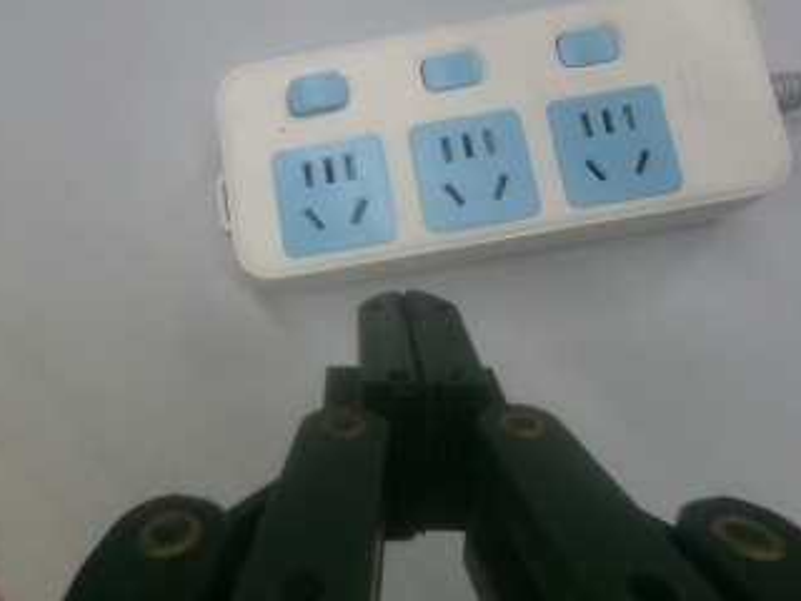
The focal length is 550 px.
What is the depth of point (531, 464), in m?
0.066
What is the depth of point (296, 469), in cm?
6.5
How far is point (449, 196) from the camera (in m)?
0.161
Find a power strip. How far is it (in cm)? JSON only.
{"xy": [501, 138], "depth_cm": 16.2}
